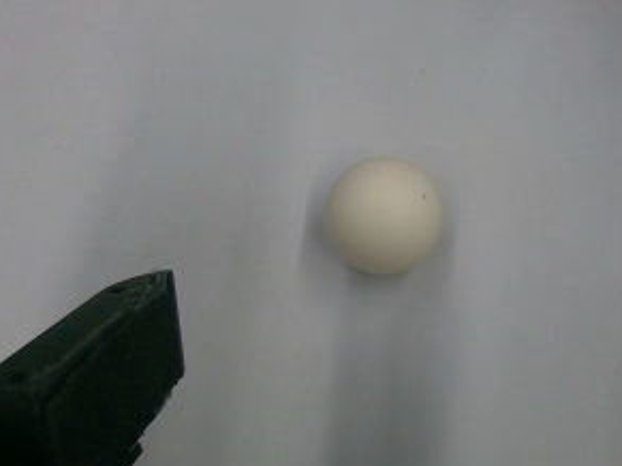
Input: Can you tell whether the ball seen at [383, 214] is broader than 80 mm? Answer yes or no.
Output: no
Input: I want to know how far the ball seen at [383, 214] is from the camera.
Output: 5.7 in
